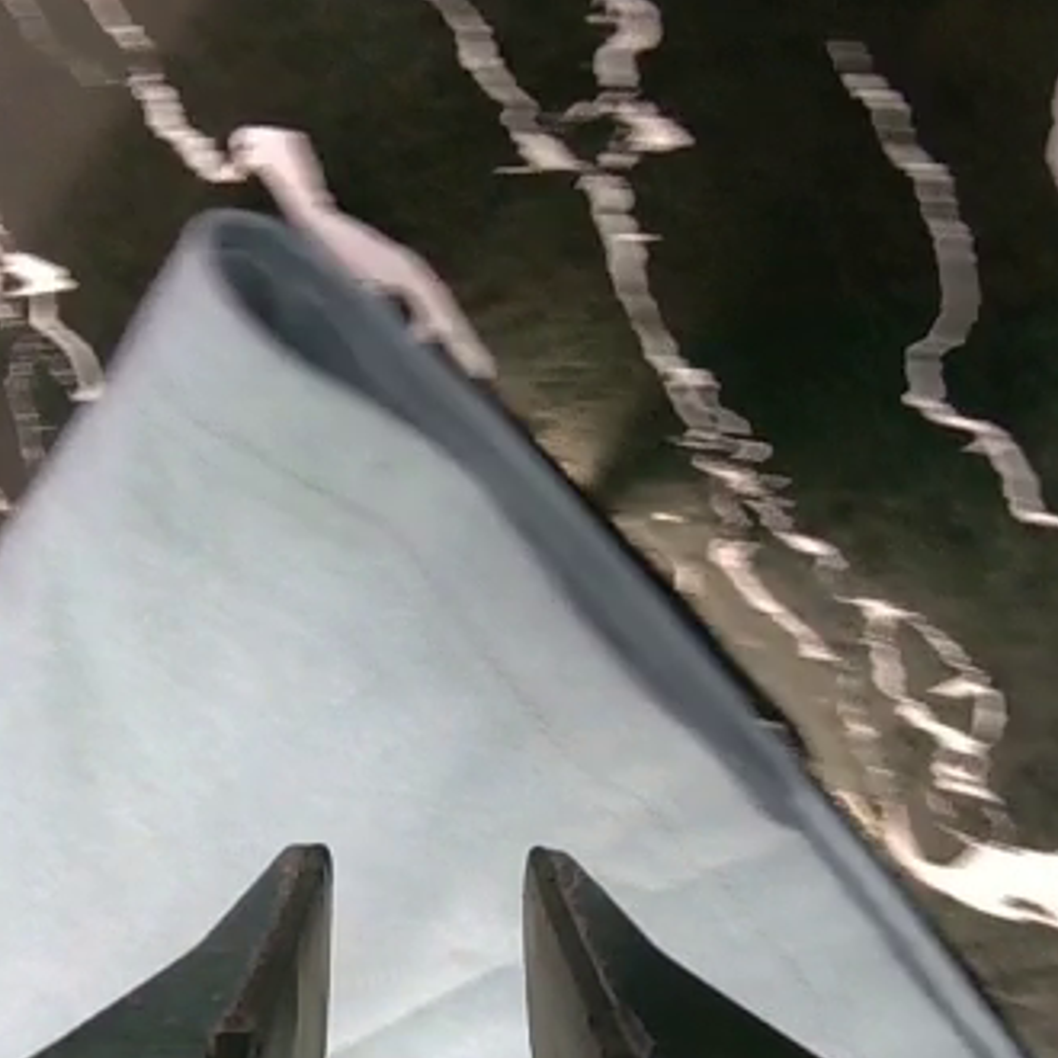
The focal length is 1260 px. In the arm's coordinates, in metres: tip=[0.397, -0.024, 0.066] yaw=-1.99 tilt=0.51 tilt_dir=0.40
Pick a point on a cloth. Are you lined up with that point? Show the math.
Cloth: at (293, 597)
Where the gripper would land: (555, 685)
Offset right in the image ≈ -0.041 m
Offset up in the image ≈ 0.010 m
Image right, in the arm's axes = (cos(yaw), sin(yaw)) = (cos(-1.99), sin(-1.99)) = (-0.407, -0.913)
Image up, in the arm's axes = (-sin(yaw), cos(yaw)) = (0.913, -0.407)
Move = offset right × image right + offset up × image up = -0.041 × (-0.407, -0.913) + 0.010 × (0.913, -0.407) = (0.026, 0.033) m
New position = tip + move = (0.397, -0.024) + (0.026, 0.033) = (0.423, 0.009) m
Distance to move = √(0.026² + 0.033²) = 0.042 m
Lined up (within 0.02 m)? 0.042 ≥ 0.02, so no
